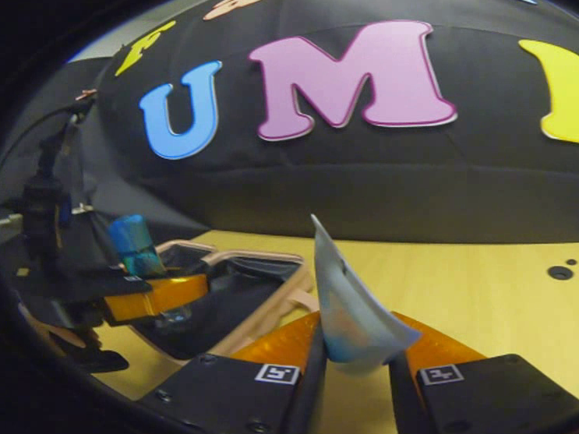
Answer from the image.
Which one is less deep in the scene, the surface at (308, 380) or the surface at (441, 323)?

The surface at (308, 380).

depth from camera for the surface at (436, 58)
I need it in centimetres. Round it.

28 centimeters.

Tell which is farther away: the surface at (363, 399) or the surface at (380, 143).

The surface at (380, 143).

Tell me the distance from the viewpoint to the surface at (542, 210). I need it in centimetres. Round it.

28 centimeters.

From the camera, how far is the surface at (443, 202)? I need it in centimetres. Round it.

39 centimeters.

